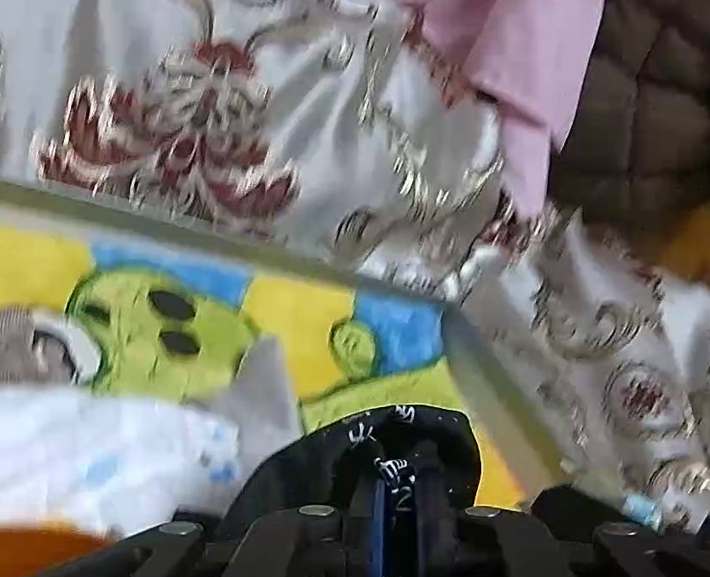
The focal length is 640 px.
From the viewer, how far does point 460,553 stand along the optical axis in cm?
9.6

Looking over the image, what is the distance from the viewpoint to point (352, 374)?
34.0 cm

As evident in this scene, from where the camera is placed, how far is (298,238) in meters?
0.40

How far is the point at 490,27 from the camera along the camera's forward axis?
0.59 meters

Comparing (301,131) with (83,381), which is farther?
(301,131)

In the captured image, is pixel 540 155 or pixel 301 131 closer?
pixel 301 131

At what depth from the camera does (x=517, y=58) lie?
0.58 metres

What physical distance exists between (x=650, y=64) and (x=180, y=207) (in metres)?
0.55

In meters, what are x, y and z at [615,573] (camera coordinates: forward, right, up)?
(0.077, 0.036, -0.039)

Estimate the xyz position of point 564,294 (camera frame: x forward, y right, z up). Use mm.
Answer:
(550, 186, -4)

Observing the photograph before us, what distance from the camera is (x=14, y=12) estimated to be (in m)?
0.28

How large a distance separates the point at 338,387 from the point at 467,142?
0.26m

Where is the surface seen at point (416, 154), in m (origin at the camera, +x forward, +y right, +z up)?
(0.448, 0.043, 0.095)

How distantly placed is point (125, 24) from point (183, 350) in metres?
0.19

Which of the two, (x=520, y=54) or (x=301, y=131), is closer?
(x=301, y=131)

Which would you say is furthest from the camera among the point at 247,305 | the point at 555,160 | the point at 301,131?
the point at 555,160

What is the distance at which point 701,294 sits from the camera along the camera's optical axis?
0.51 meters

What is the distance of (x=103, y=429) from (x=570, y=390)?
1.234 feet

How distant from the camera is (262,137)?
1.239 feet

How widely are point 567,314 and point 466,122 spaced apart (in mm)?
184

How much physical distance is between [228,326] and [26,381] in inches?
5.70

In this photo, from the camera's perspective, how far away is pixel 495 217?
0.57 m

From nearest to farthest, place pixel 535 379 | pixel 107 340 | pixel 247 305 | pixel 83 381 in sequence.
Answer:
pixel 83 381 → pixel 107 340 → pixel 247 305 → pixel 535 379
